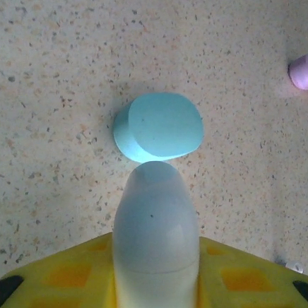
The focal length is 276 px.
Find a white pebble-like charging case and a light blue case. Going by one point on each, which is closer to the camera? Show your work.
White pebble-like charging case: at (154, 227), depth ≈ 6.1 cm
Light blue case: at (160, 129), depth ≈ 16.0 cm
Compare the depths: 6.1 < 16.0
Closer to the camera: white pebble-like charging case
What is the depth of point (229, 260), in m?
0.070
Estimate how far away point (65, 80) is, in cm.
16.0
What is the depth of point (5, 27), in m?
0.146
